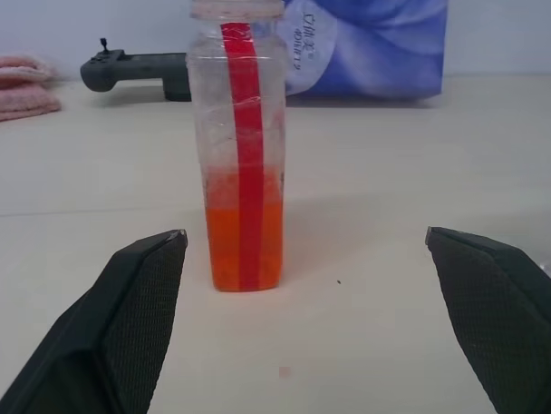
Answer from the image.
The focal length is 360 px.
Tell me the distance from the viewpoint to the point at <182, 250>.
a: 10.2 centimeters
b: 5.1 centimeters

a

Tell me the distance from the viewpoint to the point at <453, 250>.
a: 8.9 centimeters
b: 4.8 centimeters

a

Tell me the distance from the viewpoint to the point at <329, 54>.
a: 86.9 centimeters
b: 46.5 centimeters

b

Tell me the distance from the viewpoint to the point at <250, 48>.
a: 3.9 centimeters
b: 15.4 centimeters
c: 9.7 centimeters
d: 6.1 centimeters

b

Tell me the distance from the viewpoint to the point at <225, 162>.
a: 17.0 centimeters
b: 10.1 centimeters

a

